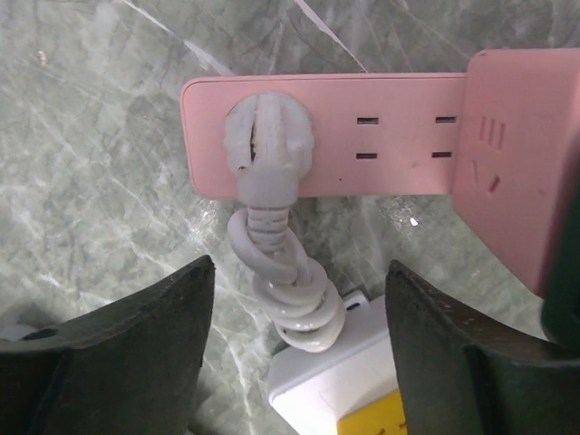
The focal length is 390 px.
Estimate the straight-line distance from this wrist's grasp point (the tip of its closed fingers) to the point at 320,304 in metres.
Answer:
0.02

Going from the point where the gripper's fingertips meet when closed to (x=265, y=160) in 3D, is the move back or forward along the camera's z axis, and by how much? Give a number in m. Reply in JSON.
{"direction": "back", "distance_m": 0.029}

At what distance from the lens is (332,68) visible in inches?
6.14

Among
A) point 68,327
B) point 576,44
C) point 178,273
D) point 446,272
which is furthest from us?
point 446,272

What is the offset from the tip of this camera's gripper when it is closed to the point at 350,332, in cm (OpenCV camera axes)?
(2.5, 3.6, 3.5)

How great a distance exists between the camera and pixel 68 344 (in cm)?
7.0

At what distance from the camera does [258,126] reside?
4.85 inches

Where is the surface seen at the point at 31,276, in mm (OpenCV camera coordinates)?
(-124, 29, 195)

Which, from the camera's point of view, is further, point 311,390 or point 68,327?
point 311,390

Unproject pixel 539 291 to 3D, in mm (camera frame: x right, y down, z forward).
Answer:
(61, 18, 91)

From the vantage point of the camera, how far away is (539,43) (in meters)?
0.15

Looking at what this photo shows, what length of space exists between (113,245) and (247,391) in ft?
0.36

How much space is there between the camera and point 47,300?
200mm

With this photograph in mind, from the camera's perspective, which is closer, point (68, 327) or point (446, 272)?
point (68, 327)

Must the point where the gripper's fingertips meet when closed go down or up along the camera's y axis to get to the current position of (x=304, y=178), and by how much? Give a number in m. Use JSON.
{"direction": "up", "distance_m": 0.032}

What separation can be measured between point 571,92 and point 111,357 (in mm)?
106

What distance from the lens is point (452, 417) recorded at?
0.236 ft

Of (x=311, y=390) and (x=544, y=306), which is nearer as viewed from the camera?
(x=544, y=306)

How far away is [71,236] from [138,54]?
8.9 cm

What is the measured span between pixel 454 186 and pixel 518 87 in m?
0.05

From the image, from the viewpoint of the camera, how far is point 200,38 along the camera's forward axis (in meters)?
0.15

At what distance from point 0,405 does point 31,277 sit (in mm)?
164

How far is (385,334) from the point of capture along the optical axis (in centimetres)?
17.1

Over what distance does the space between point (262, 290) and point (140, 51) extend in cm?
10.4

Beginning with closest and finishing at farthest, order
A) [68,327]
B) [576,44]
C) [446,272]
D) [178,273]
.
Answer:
[68,327] → [178,273] → [576,44] → [446,272]

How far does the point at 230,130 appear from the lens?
0.419 feet

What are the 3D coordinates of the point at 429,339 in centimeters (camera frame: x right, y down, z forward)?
(3.2, 2.8, 8.7)
